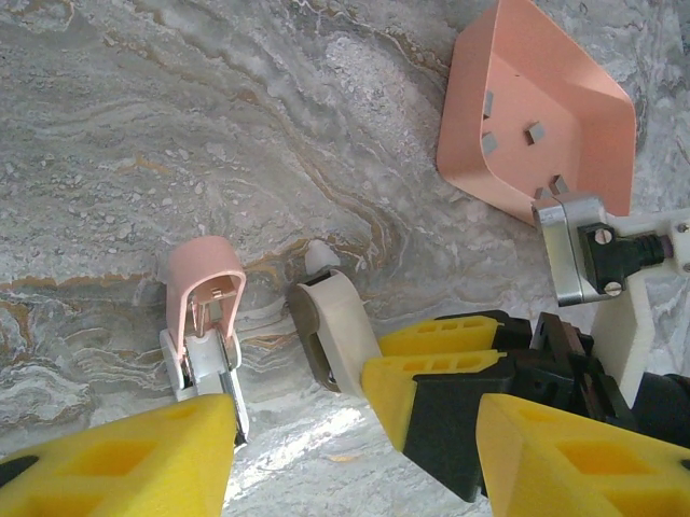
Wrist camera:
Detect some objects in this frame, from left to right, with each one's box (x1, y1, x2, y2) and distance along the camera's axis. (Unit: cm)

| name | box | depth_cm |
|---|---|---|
| pink and white stapler | [160, 236, 248, 448] | 17.7 |
| small gray metal block | [481, 132, 498, 156] | 30.3 |
| small gray metal block | [483, 90, 494, 120] | 30.5 |
| small gray metal block | [525, 122, 546, 145] | 33.5 |

